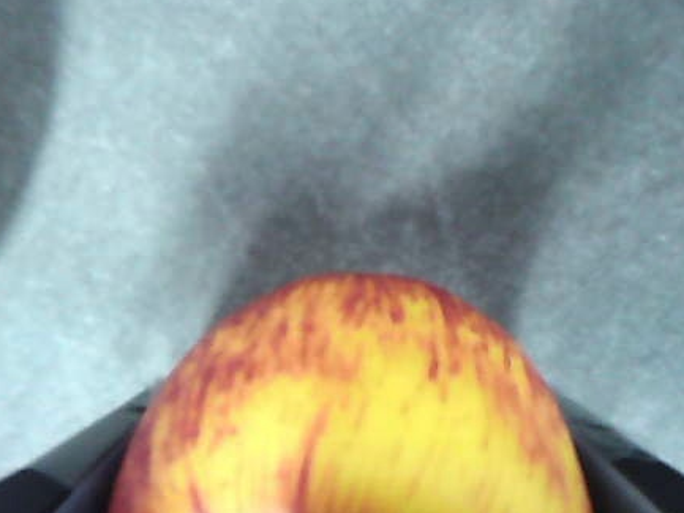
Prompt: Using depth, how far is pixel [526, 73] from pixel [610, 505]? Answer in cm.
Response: ~7.4cm

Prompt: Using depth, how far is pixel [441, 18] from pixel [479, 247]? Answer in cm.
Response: ~4.2cm

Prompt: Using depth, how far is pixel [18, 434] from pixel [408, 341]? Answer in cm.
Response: ~10.1cm

